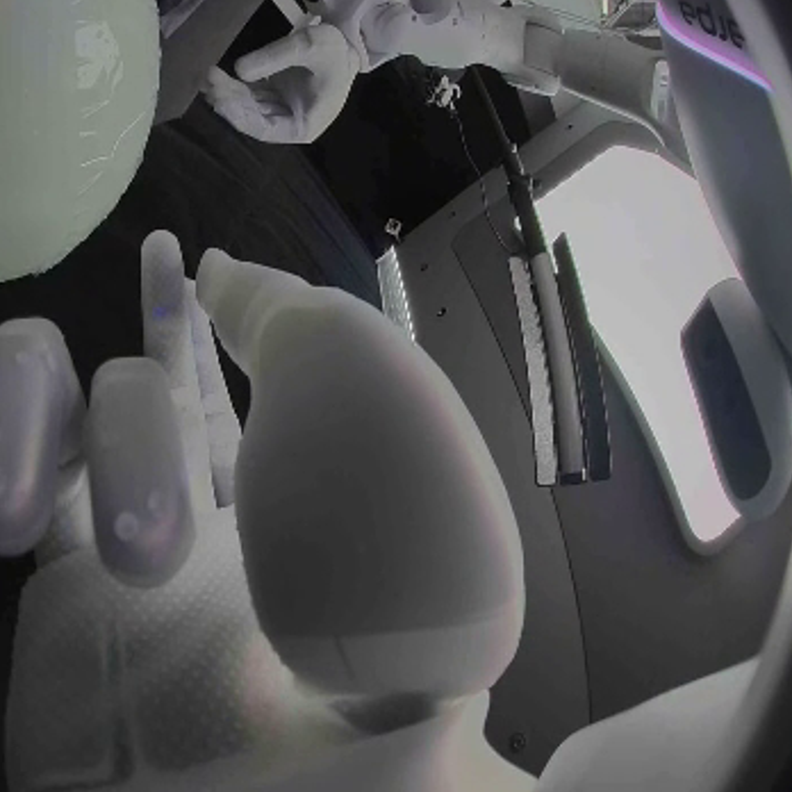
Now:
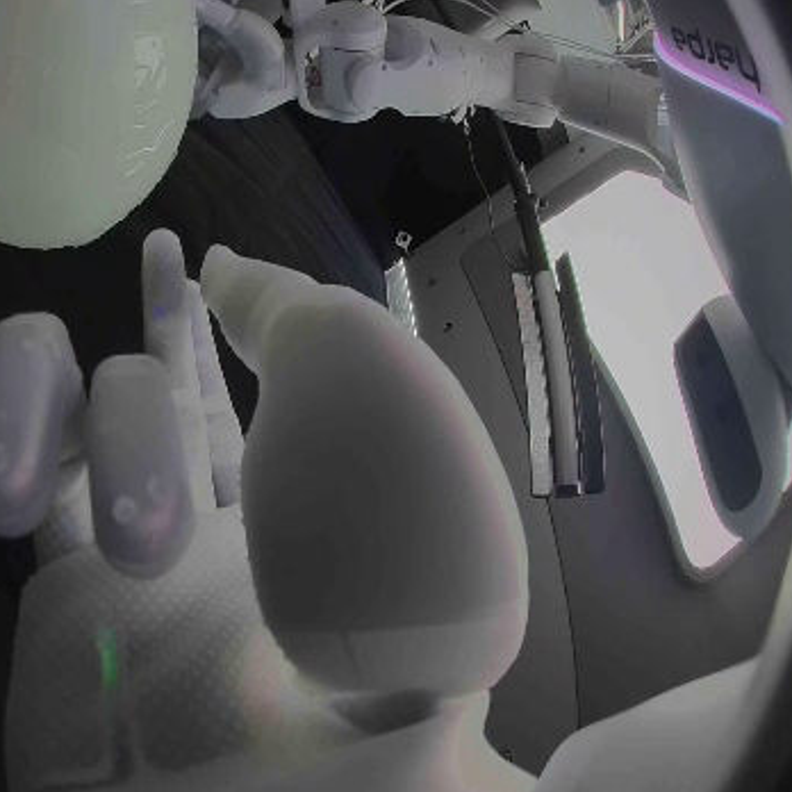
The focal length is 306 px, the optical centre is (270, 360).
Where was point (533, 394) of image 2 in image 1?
[535, 381]
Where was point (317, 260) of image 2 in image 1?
[308, 254]
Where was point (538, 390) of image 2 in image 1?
[539, 376]
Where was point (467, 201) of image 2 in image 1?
[457, 184]
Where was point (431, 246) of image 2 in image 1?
[421, 232]
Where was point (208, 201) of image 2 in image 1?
[193, 201]
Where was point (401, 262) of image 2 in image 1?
[392, 249]
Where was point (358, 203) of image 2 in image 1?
[347, 193]
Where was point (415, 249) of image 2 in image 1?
[405, 235]
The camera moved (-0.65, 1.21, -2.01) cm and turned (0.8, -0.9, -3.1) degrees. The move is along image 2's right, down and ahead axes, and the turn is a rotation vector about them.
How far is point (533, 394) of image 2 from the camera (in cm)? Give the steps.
In image 1: (535, 381)
Lens distortion: too large to triangulate
Depth ≈ 43.0 cm
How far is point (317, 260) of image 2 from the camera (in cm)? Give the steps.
In image 1: (308, 254)
Lens distortion: too large to triangulate
Depth ≈ 174.3 cm
